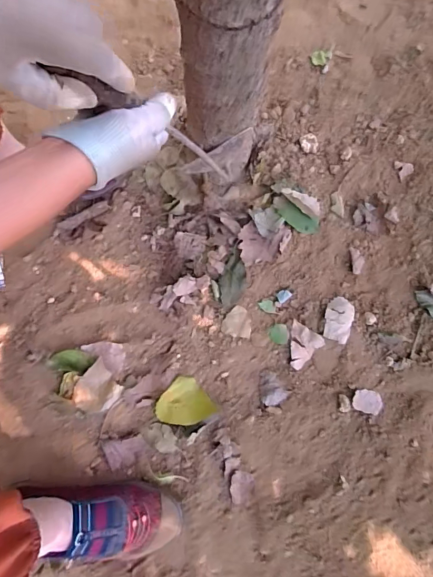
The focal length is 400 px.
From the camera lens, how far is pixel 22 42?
23.3 centimetres

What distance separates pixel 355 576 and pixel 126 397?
15.69 inches

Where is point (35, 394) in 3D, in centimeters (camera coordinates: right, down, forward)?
(-25.2, 14.8, 56.8)

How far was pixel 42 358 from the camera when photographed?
0.569m

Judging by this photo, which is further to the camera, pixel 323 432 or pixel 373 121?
pixel 373 121

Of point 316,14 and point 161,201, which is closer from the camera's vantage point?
point 161,201

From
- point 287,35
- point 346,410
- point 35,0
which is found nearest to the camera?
point 35,0

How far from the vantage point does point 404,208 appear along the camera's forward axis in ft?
2.240

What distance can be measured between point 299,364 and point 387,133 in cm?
43.5

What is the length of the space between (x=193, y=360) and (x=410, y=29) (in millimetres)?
745

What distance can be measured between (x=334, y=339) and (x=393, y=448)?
0.176 meters

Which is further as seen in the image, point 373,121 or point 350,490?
point 373,121

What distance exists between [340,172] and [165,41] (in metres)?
0.409

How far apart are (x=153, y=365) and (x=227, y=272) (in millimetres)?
177

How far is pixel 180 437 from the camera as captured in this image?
579 mm

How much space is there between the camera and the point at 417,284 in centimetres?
65.4

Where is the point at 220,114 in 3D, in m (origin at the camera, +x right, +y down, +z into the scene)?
(0.005, -0.207, 0.476)

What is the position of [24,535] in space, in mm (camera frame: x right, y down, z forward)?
(-180, 232, 384)

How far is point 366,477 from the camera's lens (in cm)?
58.4

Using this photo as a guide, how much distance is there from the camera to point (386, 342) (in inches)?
24.71

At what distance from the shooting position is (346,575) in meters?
0.557

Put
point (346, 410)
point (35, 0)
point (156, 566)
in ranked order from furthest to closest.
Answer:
point (346, 410)
point (156, 566)
point (35, 0)

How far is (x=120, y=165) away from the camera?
0.331m
